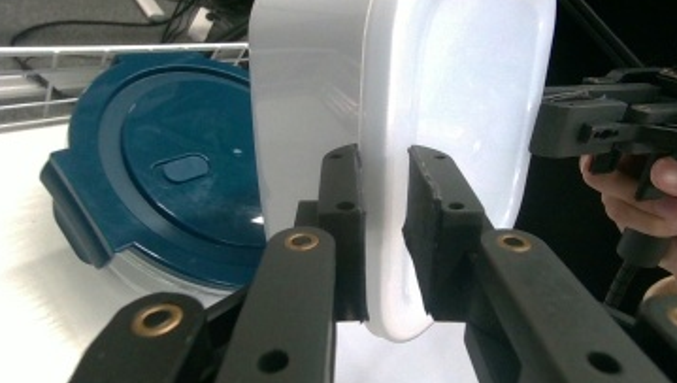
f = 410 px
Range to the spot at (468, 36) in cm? Around 15.0 cm.
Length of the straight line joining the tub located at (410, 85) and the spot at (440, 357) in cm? Around 56.1 cm.
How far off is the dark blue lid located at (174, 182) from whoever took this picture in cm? Around 19.0 cm.
